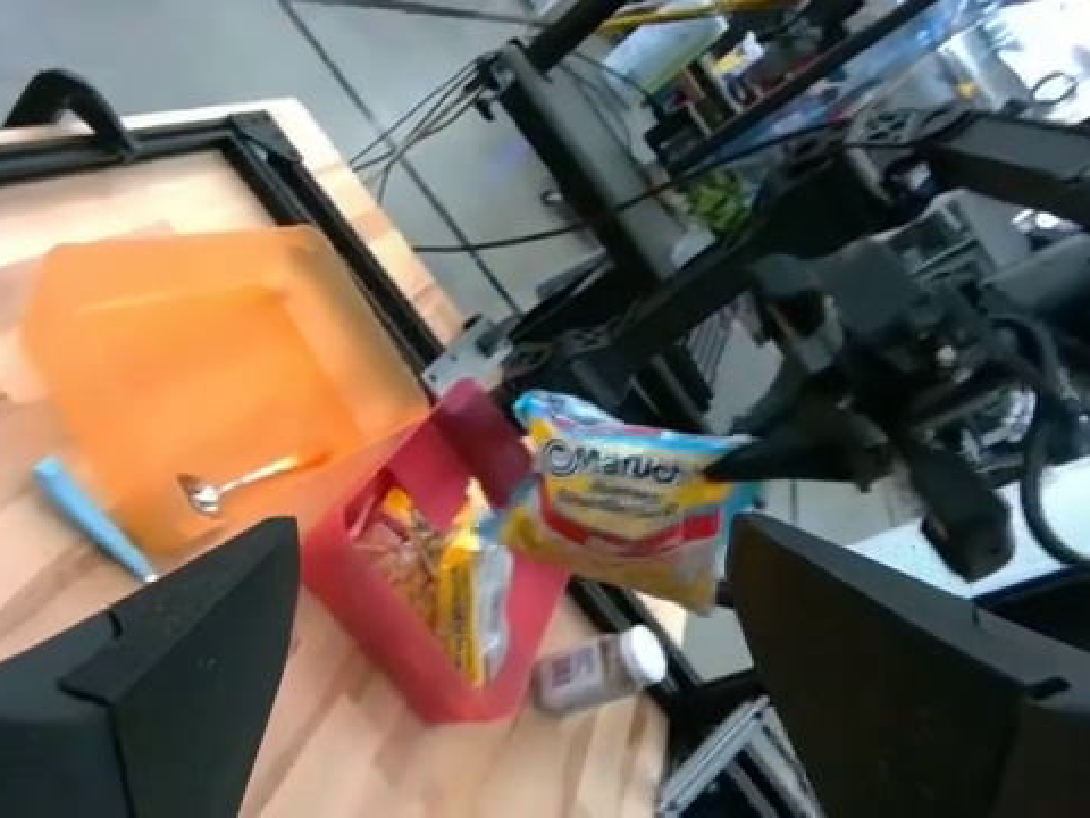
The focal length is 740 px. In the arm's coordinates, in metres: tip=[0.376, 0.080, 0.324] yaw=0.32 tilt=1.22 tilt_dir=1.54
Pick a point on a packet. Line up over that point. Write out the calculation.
Packet: at (616, 512)
Where the gripper would land: left of the image
Error right in the image ≈ 0.227 m
Error up in the image ≈ 0.173 m
Image right, in the arm's axes = (cos(yaw), sin(yaw)) = (cos(0.32), sin(0.32)) = (0.949, 0.315)
Image up, in the arm's axes = (-sin(yaw), cos(yaw)) = (-0.315, 0.949)
Move = error right × image right + error up × image up = 0.227 × (0.949, 0.315) + 0.173 × (-0.315, 0.949) = (0.161, 0.236) m
Target = tip + move = (0.376, 0.080) + (0.161, 0.236) = (0.537, 0.316) m
Length of the move = √(0.161² + 0.236²) = 0.286 m
Lined up before the move (within 0.02 m)? 0.286 ≥ 0.02, so no
